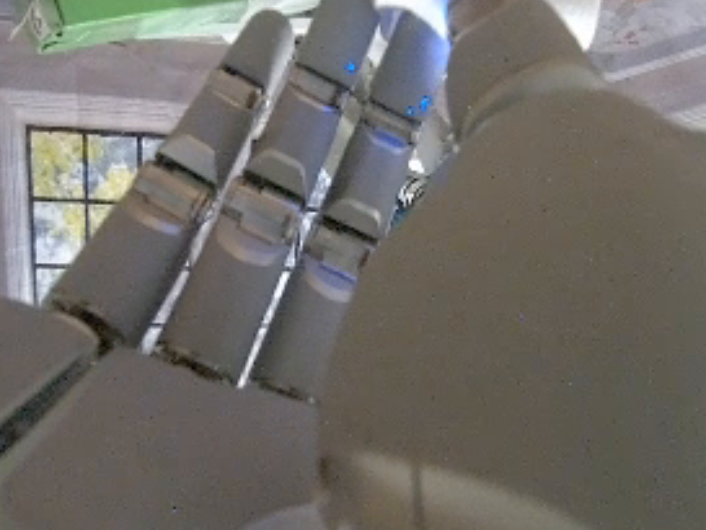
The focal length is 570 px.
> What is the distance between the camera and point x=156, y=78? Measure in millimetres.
578
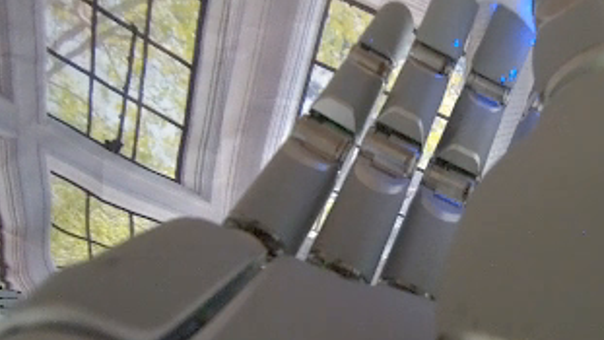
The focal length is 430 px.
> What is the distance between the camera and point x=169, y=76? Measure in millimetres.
538
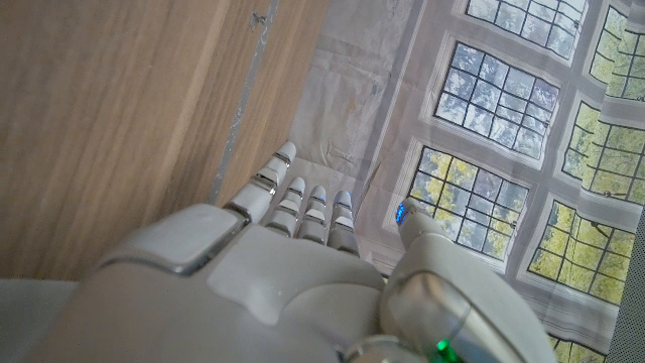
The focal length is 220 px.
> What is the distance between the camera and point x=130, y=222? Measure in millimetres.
140
